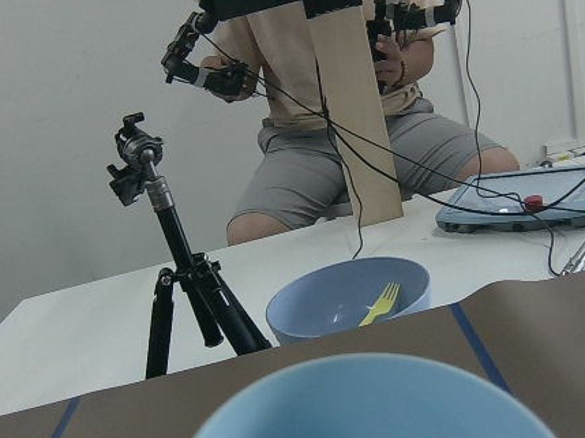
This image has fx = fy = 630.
How far back from the lens is the spot at x=449, y=231?
=> Approximately 1082 millimetres.
What's farther from the viewpoint: the spot at x=220, y=18 or the spot at x=570, y=124?
=> The spot at x=570, y=124.
Distance from camera to the spot at x=578, y=171: does it exceed 500 millimetres?
=> Yes.
The spot at x=127, y=337 or the spot at x=565, y=63, farther from camera?
=> The spot at x=565, y=63.
From this vantage point, how far off is the spot at x=479, y=85?
=> Approximately 2479 millimetres.
If I drew a straight line from the spot at x=479, y=85 to the spot at x=565, y=63, how long would it be?
=> Approximately 344 millimetres.
